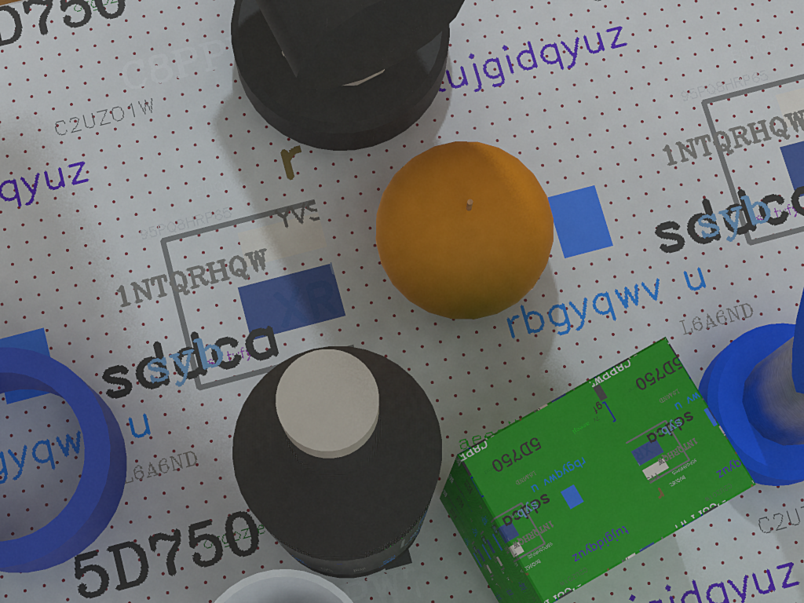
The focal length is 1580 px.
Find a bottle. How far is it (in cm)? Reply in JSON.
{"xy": [338, 458], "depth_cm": 47.9}
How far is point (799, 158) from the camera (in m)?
0.791
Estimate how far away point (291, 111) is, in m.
0.756
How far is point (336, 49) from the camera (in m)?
0.663
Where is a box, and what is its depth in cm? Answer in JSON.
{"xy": [592, 478], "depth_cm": 58.0}
